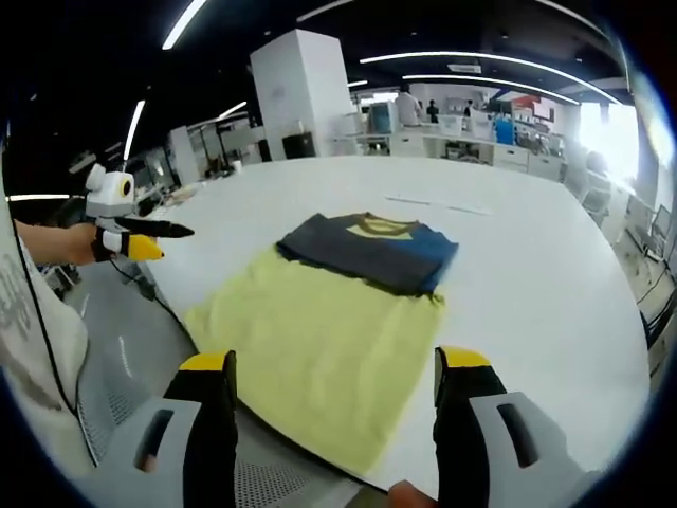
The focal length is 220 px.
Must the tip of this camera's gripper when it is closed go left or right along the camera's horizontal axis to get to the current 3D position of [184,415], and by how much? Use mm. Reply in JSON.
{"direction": "left", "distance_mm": 63}

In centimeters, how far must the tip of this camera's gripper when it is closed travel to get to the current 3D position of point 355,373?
11.8

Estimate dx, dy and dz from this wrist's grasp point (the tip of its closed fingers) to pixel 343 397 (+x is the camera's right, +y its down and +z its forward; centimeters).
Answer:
(-0.2, 9.2, 7.0)

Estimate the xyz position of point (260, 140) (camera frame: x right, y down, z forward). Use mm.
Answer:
(-1270, -1986, 3373)

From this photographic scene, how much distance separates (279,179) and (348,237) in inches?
28.48

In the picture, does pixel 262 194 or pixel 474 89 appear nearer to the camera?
pixel 262 194

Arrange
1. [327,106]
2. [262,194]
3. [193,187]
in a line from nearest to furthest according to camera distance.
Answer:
[262,194]
[193,187]
[327,106]

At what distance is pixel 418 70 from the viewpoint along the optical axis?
15.562 feet

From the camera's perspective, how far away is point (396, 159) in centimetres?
102.5

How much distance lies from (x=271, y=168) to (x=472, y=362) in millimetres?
1455

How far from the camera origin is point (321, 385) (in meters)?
0.213

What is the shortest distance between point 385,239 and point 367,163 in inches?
28.14

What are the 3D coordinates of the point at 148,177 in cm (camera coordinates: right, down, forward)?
(-541.6, -226.8, 456.8)

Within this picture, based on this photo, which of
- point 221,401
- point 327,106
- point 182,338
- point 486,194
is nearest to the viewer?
point 221,401

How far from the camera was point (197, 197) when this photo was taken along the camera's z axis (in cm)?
116.6

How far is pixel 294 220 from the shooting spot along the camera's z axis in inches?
22.82

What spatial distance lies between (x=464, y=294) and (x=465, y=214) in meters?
0.281

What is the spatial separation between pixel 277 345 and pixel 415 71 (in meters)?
7.804

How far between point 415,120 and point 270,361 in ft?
13.125

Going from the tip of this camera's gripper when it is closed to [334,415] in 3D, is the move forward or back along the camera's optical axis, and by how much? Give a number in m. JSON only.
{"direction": "forward", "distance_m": 0.054}

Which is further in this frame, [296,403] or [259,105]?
[259,105]

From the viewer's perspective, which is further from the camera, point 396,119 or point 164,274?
point 396,119

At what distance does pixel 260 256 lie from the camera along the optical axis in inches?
17.58

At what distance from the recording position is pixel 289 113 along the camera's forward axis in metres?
2.707

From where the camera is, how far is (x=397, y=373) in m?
0.210

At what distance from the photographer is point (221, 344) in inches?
10.76

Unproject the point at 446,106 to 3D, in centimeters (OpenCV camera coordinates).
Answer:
(386.8, -509.6, 571.5)
